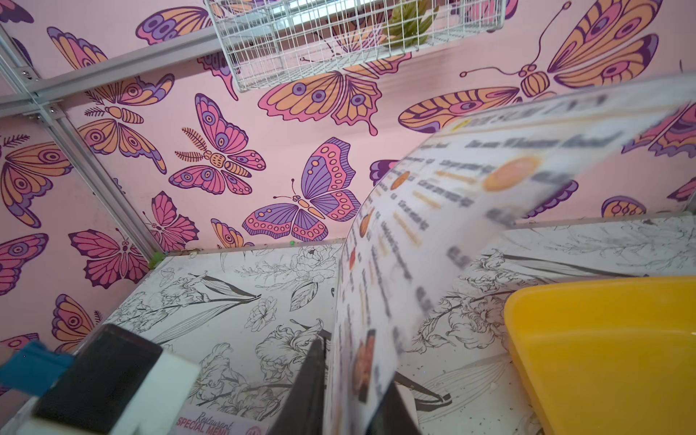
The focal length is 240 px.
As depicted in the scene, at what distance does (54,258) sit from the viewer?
0.500 m

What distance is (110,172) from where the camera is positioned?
1.913 ft

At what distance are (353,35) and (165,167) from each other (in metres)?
0.483

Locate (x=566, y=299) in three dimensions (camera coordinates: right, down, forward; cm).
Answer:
(26.5, 9.5, 28.8)

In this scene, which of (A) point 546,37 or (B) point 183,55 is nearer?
(A) point 546,37

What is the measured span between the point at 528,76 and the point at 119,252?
93.0 centimetres

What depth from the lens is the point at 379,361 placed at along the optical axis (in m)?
0.055

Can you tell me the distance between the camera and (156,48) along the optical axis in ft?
1.300

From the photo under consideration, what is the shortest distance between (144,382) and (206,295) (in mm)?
456

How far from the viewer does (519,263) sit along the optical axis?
1.345ft

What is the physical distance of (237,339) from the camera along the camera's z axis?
40.3 centimetres

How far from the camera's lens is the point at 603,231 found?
0.424 m

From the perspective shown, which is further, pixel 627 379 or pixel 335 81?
pixel 335 81

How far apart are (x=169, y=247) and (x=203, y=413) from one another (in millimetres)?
499

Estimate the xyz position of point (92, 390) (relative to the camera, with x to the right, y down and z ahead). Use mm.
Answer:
(-93, 62, 91)

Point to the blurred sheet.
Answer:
(433,244)

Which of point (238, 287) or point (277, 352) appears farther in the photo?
point (238, 287)

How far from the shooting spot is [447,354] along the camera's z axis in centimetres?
32.1
